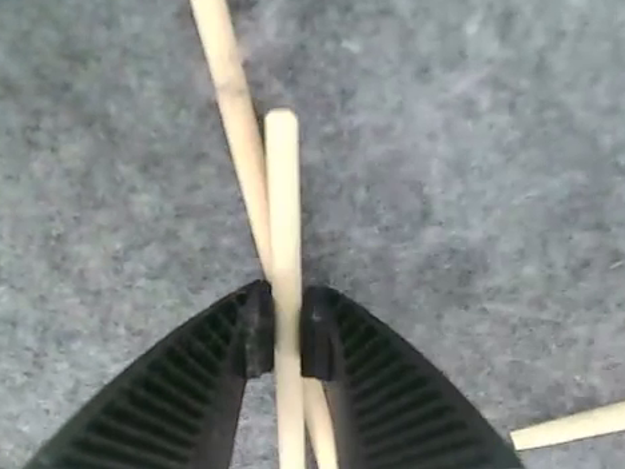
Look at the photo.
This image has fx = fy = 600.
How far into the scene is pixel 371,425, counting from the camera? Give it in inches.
~3.6 inches
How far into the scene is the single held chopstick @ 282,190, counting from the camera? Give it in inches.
~4.5 inches
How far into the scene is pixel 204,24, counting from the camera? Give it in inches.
~4.1 inches
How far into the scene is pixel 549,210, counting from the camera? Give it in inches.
~4.6 inches
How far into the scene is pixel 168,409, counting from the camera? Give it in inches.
~3.7 inches
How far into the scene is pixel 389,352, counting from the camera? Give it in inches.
~4.1 inches
